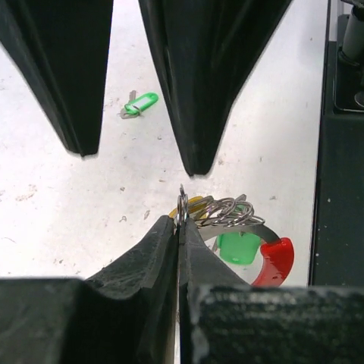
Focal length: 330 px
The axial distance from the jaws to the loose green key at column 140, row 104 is 0.266 meters.
